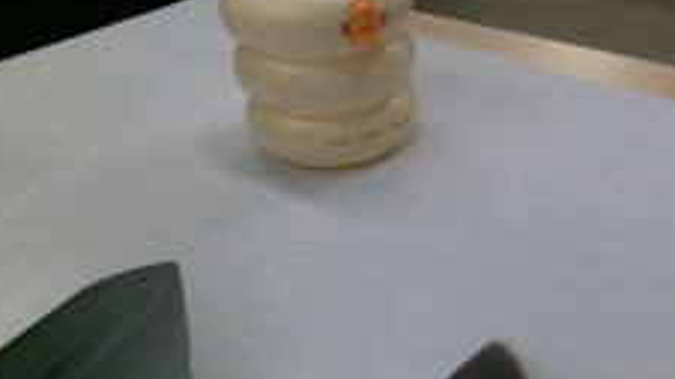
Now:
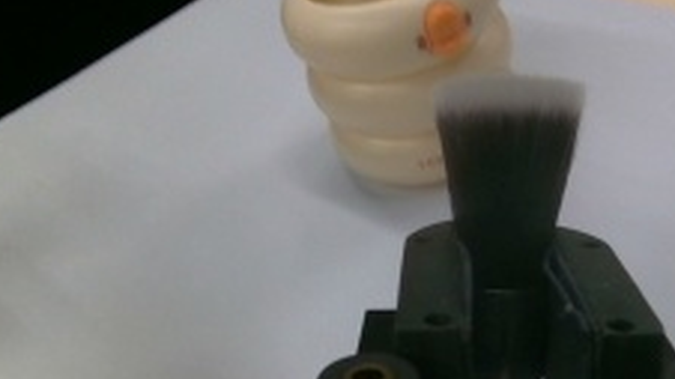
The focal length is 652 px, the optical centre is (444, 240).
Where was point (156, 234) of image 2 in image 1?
[60, 194]
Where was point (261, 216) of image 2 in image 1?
[171, 185]
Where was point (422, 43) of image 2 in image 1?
[345, 29]
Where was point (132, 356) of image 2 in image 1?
[26, 287]
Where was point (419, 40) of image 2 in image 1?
[343, 26]
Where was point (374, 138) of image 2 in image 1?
[291, 118]
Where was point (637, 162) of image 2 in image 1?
[514, 165]
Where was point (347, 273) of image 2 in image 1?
[253, 229]
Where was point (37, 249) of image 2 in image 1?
out of view
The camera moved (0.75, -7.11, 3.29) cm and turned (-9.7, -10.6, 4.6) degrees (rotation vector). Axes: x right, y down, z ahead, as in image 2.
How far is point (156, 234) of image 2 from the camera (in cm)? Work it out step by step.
Match in image 1: (60, 194)
Lens distortion: small
Corrected for the turn = (60, 194) rotated by (9.7, 10.6, -4.6) degrees = (195, 114)
Parallax in y = 114 − 234 = -120 px
Pixels from centre = 114 − 240 = -126 px
Depth = (focal length × move down − pixels from centre × move ahead) / parallax = (652 × (-7.11) − (-126) × 3.29) / (-120) = (-4635.72 − (-414.54)) / (-120) = -4221.18 / (-120) = 35.2 cm
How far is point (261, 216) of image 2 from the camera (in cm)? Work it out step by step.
Match in image 1: (171, 185)
Lens distortion: small
Corrected for the turn = (171, 185) rotated by (9.7, 10.6, -4.6) degrees = (291, 94)
Parallax in y = 94 − 216 = -122 px
Pixels from centre = 94 − 240 = -146 px
Depth = (focal length × move down − pixels from centre × move ahead) / parallax = (652 × (-7.11) − (-146) × 3.29) / (-122) = (-4635.72 − (-480.34)) / (-122) = -4155.38 / (-122) = 34.1 cm
